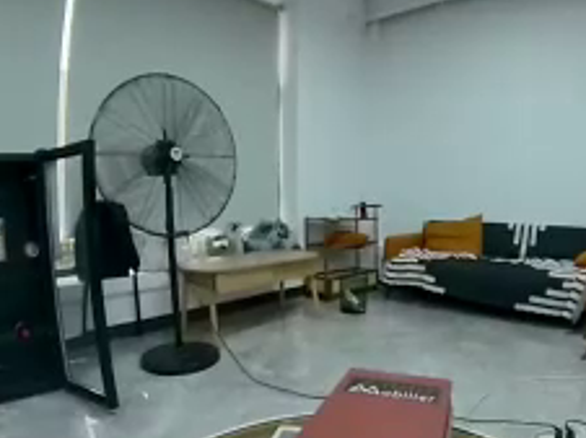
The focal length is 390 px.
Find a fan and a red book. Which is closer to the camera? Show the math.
Fan: at (164, 151), depth ≈ 170.4 cm
Red book: at (385, 415), depth ≈ 48.7 cm
Comparison: 48.7 < 170.4
Answer: red book
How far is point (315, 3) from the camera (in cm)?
312.4
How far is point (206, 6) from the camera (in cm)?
259.2
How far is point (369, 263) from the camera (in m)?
3.765
